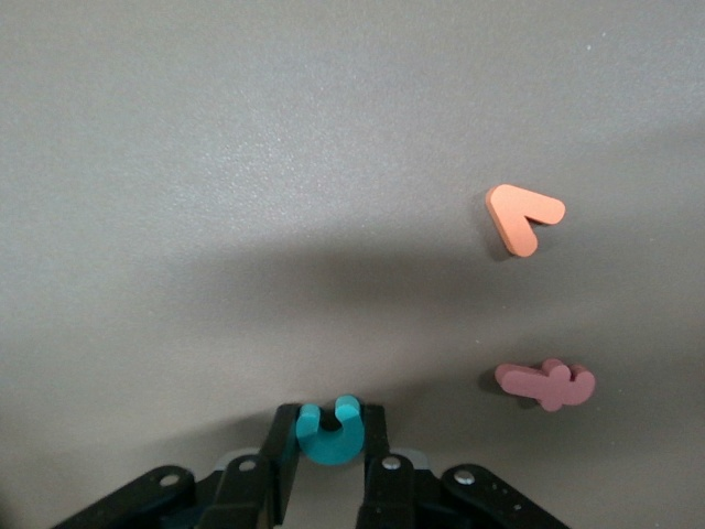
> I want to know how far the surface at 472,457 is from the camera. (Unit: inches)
6.3 in
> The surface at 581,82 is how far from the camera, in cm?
14.5 cm
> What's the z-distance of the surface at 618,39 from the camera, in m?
0.144 m
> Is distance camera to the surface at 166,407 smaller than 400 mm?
Yes
